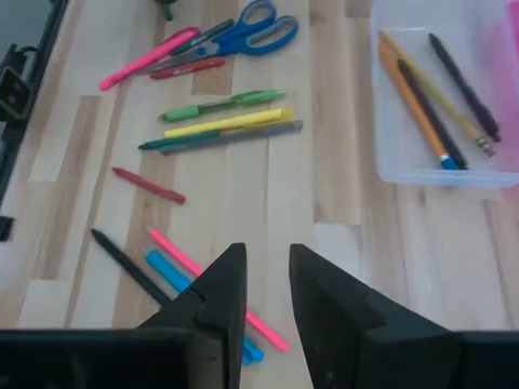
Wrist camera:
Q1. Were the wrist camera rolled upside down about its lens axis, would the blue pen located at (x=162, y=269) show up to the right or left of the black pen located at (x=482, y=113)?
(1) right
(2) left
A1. (1) right

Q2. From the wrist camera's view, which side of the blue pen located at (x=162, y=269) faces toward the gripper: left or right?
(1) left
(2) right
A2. (2) right

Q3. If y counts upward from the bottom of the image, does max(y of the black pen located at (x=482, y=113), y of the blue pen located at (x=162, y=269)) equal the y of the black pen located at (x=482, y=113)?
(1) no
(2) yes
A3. (2) yes

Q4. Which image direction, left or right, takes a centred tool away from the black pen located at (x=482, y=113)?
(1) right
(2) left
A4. (2) left

